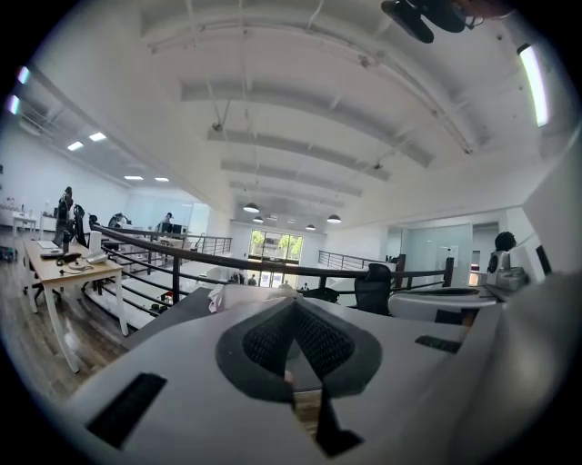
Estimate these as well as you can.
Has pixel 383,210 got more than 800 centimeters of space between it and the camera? no
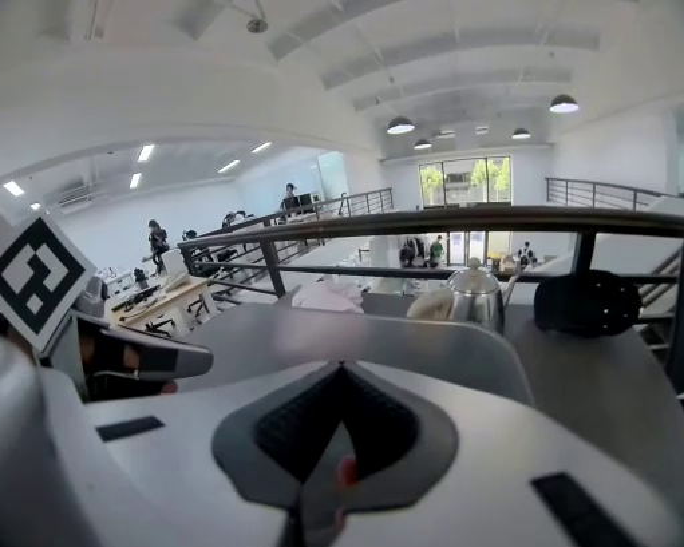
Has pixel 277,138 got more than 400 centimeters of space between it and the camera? no
